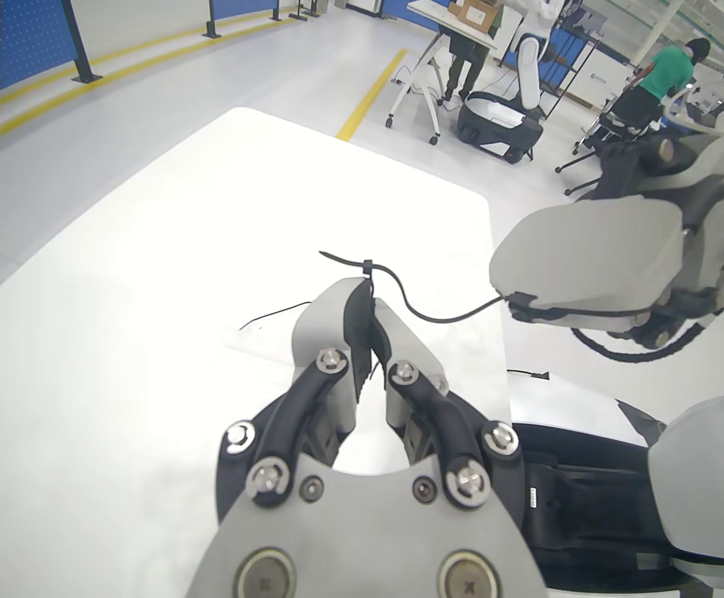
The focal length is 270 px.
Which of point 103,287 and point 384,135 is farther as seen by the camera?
point 384,135

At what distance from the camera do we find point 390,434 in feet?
0.917

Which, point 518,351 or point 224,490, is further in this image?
point 518,351

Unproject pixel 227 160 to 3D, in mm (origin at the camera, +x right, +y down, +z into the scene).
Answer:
(-241, -237, 452)

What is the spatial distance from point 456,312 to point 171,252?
38.7 centimetres

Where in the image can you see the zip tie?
[443,321]

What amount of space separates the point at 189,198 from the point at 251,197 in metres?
0.086

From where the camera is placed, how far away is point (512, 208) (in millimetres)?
1877

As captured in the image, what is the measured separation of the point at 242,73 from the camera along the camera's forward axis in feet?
6.765

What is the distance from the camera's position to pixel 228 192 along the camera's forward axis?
41.0 centimetres

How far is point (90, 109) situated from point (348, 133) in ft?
5.162

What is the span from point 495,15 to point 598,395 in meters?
2.335

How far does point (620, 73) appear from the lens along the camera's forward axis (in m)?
3.632

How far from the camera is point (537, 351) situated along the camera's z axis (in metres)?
1.299

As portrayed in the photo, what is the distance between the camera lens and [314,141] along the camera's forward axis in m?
0.554

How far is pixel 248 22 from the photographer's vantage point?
2.617m

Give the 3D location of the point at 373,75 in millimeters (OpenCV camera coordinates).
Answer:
(51, -2293, 2678)

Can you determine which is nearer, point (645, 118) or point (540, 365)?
point (540, 365)
